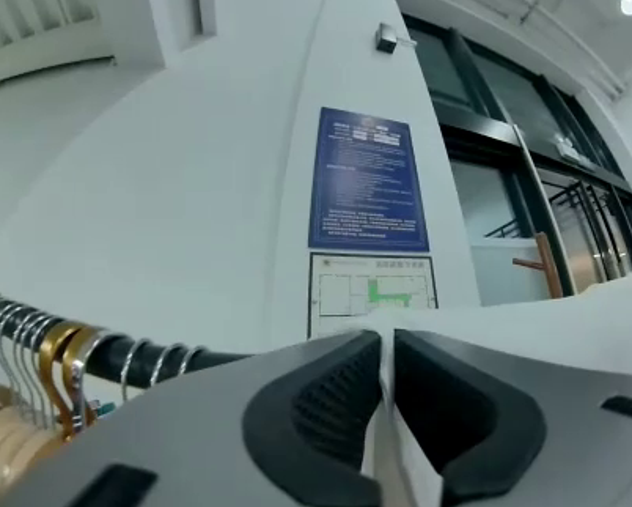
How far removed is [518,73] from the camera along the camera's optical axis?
1.966 meters

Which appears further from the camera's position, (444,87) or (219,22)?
(444,87)

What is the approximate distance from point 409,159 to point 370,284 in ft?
1.306

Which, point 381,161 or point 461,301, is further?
point 381,161

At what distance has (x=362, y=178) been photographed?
598mm

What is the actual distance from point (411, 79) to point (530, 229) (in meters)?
1.157

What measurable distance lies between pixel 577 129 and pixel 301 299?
12.251 feet

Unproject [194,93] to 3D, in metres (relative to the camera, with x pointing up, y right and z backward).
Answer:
(0.486, -0.422, -0.663)

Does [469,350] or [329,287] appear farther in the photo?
[329,287]

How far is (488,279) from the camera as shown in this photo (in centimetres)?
94.0

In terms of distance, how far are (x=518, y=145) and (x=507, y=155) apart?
0.104 meters

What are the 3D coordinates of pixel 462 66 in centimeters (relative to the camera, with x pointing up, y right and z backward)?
(185.3, 136.8, -160.4)

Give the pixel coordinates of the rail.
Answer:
(135, 362)

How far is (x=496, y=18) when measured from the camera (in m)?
1.538

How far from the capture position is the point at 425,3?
155.6cm

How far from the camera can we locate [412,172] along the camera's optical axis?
0.620 meters

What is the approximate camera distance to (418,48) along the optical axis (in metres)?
1.749

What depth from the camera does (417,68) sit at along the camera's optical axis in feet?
2.690
